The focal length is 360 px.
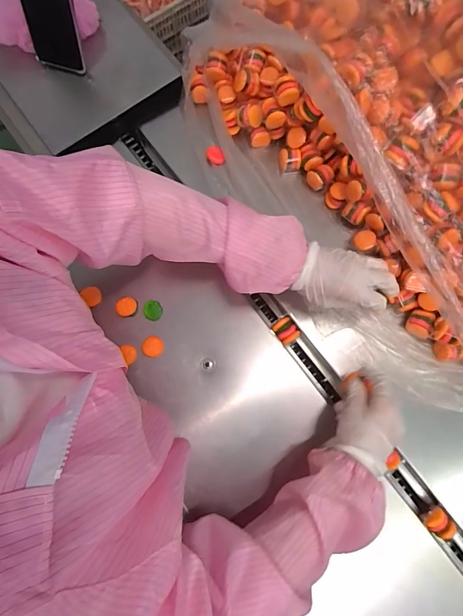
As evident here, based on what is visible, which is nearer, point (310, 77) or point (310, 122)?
point (310, 77)

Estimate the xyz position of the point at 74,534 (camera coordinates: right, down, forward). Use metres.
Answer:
(-0.104, 0.151, 0.238)

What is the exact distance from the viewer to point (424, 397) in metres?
0.466

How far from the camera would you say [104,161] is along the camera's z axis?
33.7 centimetres

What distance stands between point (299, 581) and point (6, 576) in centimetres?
26.4

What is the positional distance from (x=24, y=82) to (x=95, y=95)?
121 millimetres

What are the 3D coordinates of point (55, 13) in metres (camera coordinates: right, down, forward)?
(-0.267, -0.449, 0.544)

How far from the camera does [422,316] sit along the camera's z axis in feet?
1.552

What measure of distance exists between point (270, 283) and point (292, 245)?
0.049 metres

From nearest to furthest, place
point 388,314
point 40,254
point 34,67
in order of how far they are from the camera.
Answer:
1. point 40,254
2. point 388,314
3. point 34,67

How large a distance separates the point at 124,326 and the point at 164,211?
0.635ft

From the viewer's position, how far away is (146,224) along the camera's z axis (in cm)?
37.8

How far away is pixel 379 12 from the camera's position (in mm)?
442

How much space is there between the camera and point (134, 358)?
19.06 inches

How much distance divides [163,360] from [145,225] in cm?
19.4

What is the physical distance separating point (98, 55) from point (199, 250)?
0.416m

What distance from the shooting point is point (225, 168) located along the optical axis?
552 millimetres

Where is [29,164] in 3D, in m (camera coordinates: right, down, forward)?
(-0.166, -0.117, 0.293)

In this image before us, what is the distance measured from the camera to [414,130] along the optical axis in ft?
1.387

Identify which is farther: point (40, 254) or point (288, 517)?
point (288, 517)

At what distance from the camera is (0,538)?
193 mm

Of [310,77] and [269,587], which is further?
[310,77]

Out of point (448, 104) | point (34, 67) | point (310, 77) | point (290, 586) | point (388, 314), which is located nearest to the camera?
point (290, 586)
